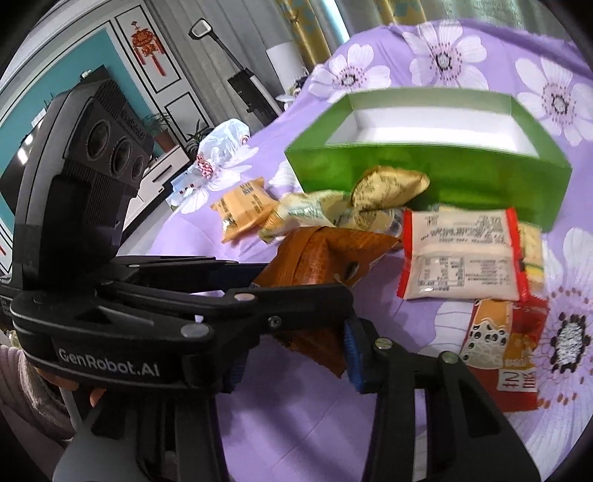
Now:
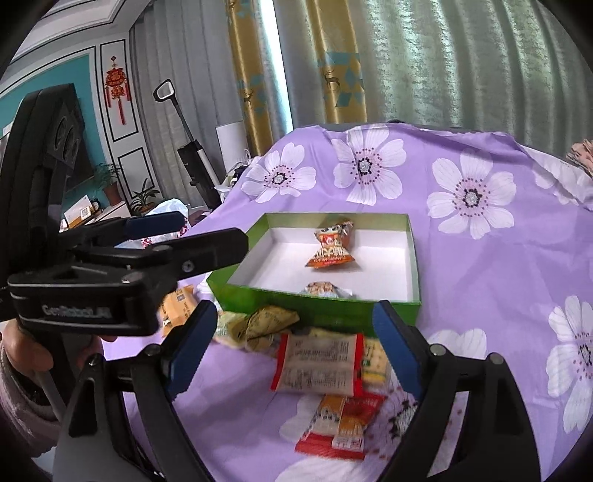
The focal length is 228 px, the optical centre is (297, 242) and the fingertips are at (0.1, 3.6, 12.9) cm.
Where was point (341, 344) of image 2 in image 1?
[491, 219]
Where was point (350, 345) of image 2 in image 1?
[502, 221]
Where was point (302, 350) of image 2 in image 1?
[441, 228]
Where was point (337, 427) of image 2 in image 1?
[501, 355]
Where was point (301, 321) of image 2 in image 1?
[427, 191]
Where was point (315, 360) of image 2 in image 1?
[463, 243]
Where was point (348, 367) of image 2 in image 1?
[507, 253]
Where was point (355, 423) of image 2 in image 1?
[524, 346]
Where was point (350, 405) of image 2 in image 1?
[518, 314]
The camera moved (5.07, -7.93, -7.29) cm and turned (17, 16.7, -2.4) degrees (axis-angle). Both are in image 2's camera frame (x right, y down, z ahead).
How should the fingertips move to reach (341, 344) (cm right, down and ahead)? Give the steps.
In image 1: (491, 219)
Lens distortion: too large to triangulate
Depth ≈ 22.2 cm
Right of the camera ≈ 4.6 cm
Down from the camera ≈ 10.8 cm
Offset = (right, down, depth) - fingertips = (4.6, 10.8, 22.2) - (0.1, 3.6, 12.9) = (4.5, 7.2, 9.3) cm
Between the fingers? no
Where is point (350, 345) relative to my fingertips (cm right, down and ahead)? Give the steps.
In image 1: (502, 221)
Lens distortion: too large to triangulate
Depth ≈ 21.9 cm
Right of the camera ≈ 5.5 cm
Down from the camera ≈ 10.9 cm
Offset = (right, down, depth) - fingertips = (5.5, 10.9, 21.9) - (0.1, 3.6, 12.9) = (5.4, 7.3, 9.0) cm
Between the fingers? no
